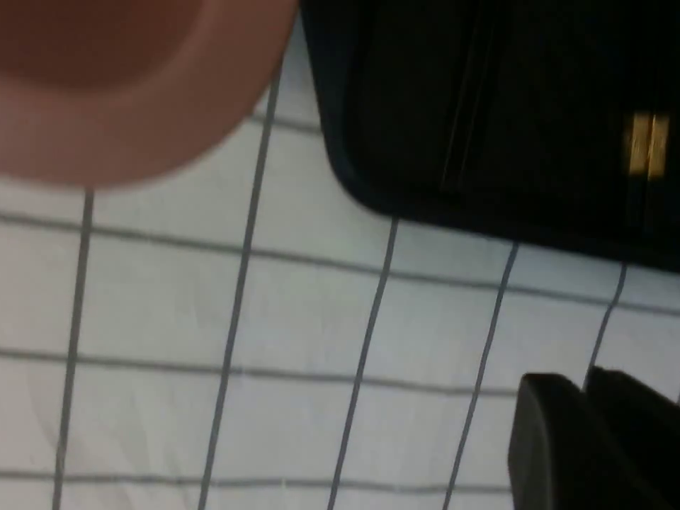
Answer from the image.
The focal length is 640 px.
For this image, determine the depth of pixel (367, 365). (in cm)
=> approximately 23.7 centimetres
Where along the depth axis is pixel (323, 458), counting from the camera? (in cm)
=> approximately 24.2 centimetres
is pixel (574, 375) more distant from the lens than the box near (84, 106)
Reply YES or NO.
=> YES
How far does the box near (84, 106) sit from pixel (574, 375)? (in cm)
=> approximately 22.6 centimetres
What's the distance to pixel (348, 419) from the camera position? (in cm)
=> approximately 24.1 centimetres
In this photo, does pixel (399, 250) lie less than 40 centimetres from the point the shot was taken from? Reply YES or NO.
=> YES
